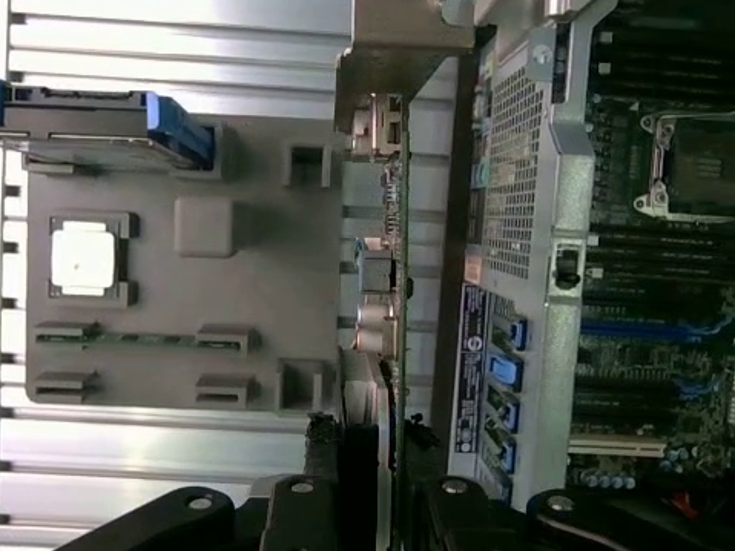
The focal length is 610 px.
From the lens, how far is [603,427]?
43.6 cm

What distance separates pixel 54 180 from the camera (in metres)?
0.403

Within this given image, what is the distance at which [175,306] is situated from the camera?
0.421 meters

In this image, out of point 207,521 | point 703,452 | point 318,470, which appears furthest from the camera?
point 703,452

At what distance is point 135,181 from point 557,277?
288 millimetres

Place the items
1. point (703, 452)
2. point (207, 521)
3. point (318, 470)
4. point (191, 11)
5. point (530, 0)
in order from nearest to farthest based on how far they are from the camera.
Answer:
point (207, 521), point (318, 470), point (530, 0), point (191, 11), point (703, 452)

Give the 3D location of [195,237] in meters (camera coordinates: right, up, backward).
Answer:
(-0.081, 0.018, -0.280)

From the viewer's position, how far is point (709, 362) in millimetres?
438

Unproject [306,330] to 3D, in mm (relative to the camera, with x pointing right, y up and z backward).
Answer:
(-44, -39, -430)

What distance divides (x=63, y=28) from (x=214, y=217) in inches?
9.34

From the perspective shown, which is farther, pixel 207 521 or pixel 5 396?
pixel 5 396

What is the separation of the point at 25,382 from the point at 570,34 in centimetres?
41.6

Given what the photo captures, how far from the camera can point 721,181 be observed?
42.5cm

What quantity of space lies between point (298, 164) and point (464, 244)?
0.411 feet

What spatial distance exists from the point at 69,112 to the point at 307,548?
0.798ft

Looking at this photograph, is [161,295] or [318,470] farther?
[161,295]

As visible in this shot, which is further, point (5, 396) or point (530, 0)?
point (5, 396)

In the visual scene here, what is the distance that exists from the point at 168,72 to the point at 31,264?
16.4 centimetres

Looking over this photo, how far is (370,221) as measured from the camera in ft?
1.422

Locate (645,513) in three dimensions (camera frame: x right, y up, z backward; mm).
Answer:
(189, -162, -422)

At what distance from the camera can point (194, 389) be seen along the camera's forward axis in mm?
423

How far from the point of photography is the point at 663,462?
435mm

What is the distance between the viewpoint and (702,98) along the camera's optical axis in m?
0.419
